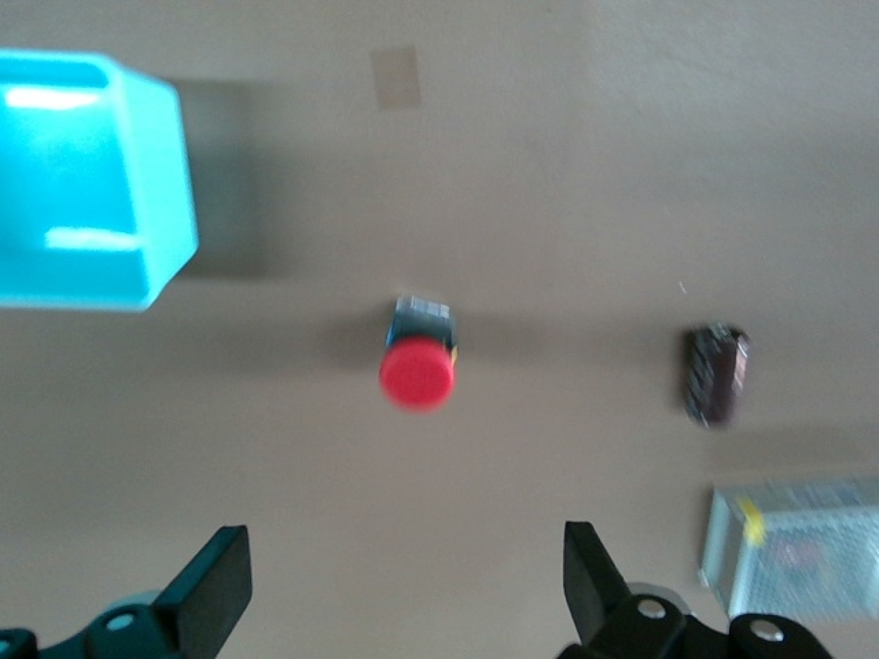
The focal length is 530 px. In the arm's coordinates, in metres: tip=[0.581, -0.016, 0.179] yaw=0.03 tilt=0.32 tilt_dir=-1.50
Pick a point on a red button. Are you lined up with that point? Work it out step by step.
Red button: at (416, 374)
Spot straight below the gripper: (419, 371)
Gap right in the image ≈ -0.001 m
Gap up in the image ≈ -0.001 m
Image right, in the arm's axes = (cos(yaw), sin(yaw)) = (cos(0.03), sin(0.03)) = (1.000, 0.030)
Image up, in the arm's axes = (-sin(yaw), cos(yaw)) = (-0.030, 1.000)
Move = gap right × image right + gap up × image up = -0.001 × (1.000, 0.030) + (-0.001) × (-0.030, 1.000) = (-0.001, -0.001) m
New position = tip + move = (0.581, -0.016) + (-0.001, -0.001) = (0.580, -0.017) m
Length of the move = √((-0.001)² + (-0.001)²) = 0.001 m
Lined up (within 0.02 m)? 0.001 < 0.02, so yes
